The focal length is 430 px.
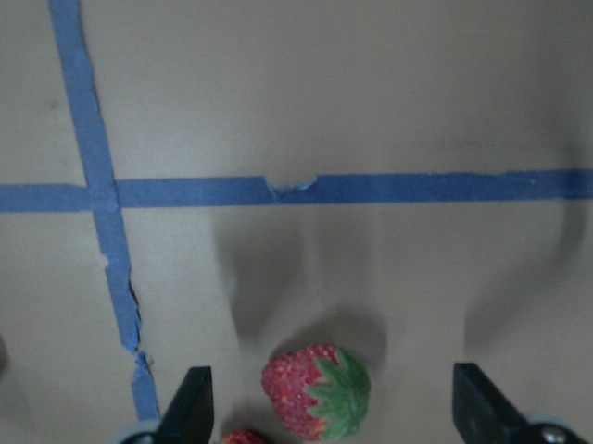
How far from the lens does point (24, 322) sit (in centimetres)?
16.1

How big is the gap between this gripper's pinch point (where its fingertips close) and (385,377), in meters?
0.02

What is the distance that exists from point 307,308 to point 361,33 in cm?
9.1

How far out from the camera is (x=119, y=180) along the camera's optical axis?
139 mm

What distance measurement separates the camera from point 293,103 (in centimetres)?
12.8

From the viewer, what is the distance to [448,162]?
0.13 m

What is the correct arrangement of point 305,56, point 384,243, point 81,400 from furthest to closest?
point 81,400, point 384,243, point 305,56

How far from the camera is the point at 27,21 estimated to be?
4.81 inches

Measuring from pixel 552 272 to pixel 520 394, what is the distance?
53 millimetres

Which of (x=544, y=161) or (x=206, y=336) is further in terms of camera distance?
(x=206, y=336)

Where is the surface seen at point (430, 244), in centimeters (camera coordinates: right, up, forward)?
(4.4, -0.7, 14.2)

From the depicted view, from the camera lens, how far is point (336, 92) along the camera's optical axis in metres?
0.13

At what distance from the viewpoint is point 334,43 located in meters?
0.12

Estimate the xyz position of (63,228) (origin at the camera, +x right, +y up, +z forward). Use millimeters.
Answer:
(-80, -2, 146)

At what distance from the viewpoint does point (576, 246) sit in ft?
0.46

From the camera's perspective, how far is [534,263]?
143mm

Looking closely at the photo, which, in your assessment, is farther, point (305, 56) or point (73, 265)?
point (73, 265)

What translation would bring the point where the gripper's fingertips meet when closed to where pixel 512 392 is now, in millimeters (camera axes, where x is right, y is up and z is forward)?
(70, -7, 3)

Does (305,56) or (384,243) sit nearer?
(305,56)

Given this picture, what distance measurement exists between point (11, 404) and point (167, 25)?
165mm

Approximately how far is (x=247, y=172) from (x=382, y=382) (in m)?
0.10

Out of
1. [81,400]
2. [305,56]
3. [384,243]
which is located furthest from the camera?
[81,400]

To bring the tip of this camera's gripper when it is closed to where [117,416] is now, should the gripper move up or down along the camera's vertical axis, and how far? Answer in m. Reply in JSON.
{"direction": "down", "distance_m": 0.022}

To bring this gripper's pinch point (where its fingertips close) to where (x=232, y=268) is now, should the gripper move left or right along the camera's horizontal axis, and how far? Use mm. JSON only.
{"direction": "left", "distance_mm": 35}

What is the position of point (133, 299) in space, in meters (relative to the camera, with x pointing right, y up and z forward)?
(-0.059, -0.028, 0.156)

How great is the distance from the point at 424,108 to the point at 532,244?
5.9cm

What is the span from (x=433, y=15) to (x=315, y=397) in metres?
0.12
